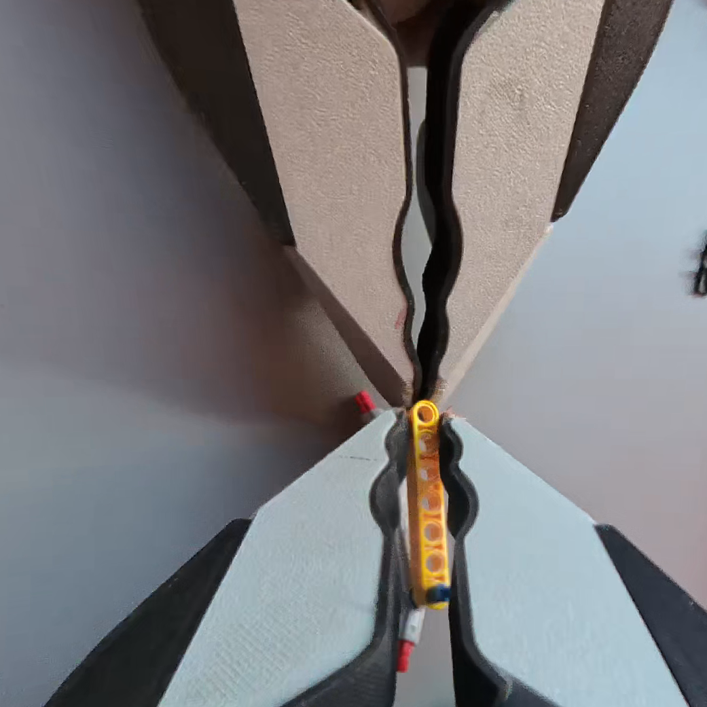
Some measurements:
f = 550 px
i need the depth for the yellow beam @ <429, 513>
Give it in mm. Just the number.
136

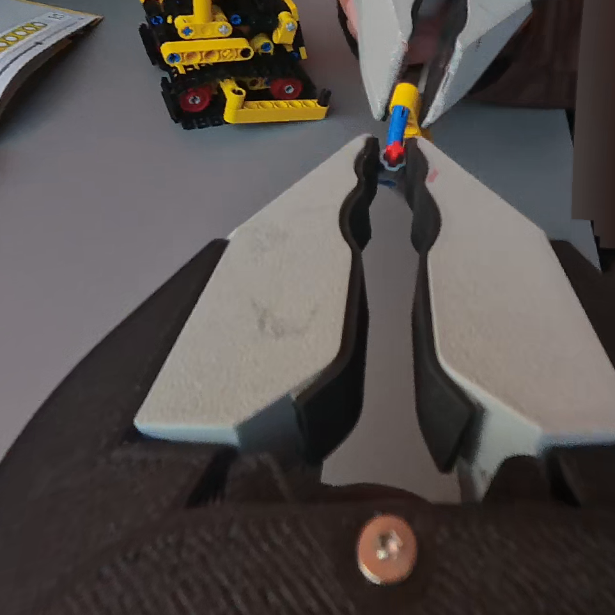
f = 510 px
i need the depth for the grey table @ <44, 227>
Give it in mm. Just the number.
213

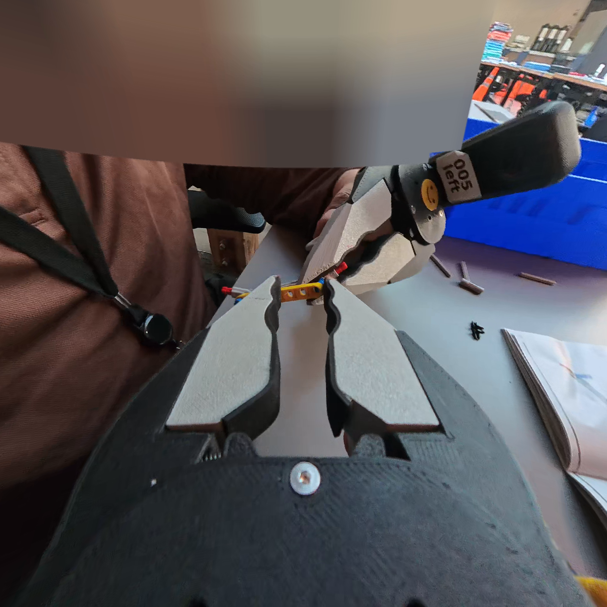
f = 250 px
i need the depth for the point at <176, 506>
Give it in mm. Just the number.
46

